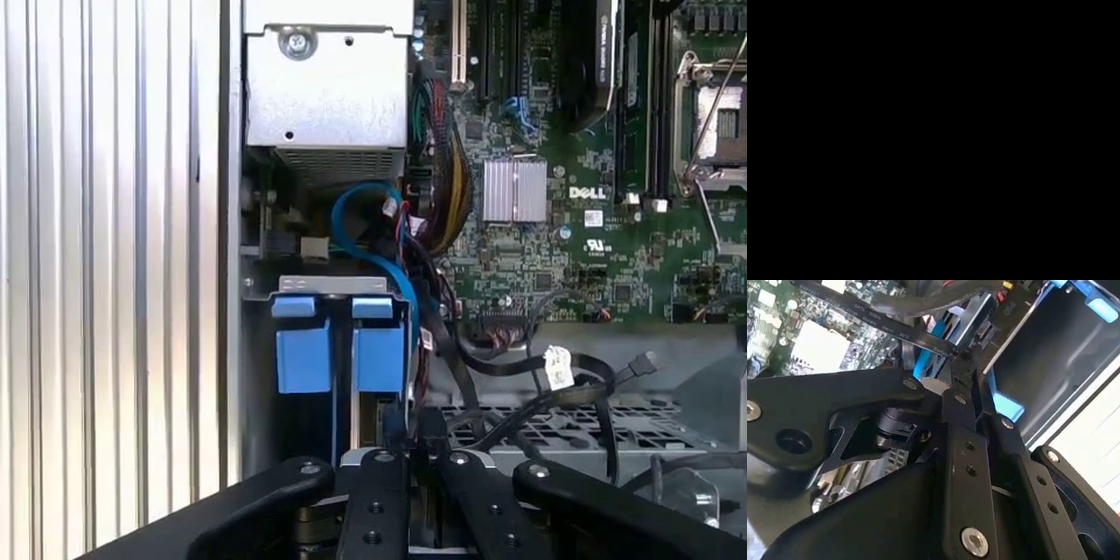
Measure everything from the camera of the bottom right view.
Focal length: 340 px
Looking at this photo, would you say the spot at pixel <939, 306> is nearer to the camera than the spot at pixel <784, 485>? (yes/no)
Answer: No.
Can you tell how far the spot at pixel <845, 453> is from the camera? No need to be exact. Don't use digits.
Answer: Ten centimetres.
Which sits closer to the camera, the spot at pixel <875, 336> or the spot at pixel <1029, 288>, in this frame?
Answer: The spot at pixel <1029, 288>.
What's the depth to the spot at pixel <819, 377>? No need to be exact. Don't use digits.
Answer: Nine centimetres.
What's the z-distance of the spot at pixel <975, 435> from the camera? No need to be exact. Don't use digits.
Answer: Ten centimetres.
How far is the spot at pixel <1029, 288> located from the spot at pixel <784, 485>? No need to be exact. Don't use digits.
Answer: Fourteen centimetres.
